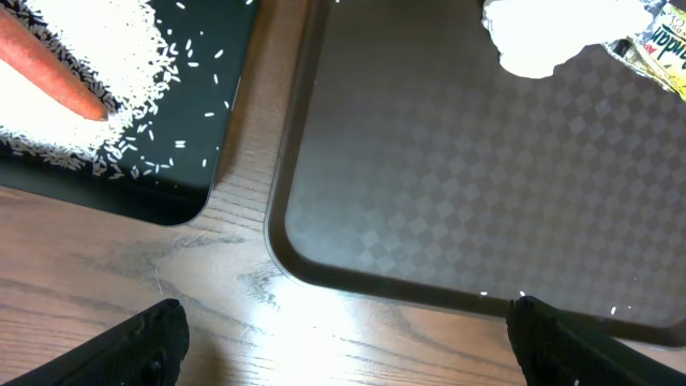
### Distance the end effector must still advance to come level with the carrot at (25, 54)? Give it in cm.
Approximately 15.4 centimetres

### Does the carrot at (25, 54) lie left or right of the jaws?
Left

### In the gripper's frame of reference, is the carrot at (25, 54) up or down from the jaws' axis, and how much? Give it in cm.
5.6 centimetres up

